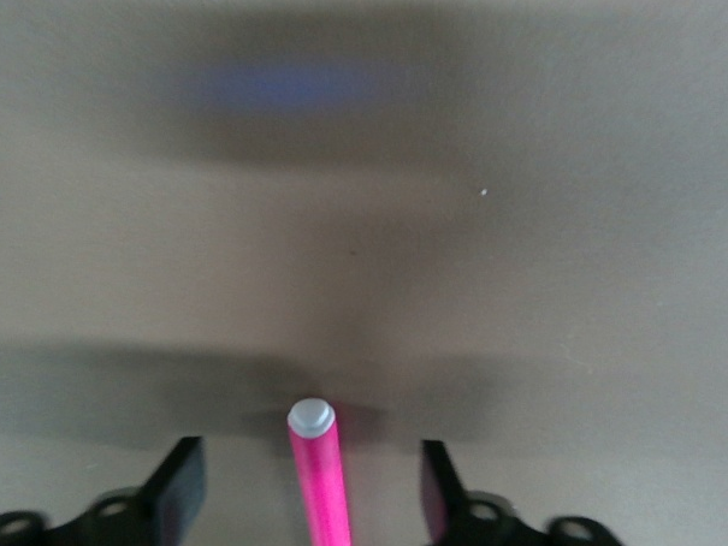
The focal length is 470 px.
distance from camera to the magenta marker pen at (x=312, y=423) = 0.15 m
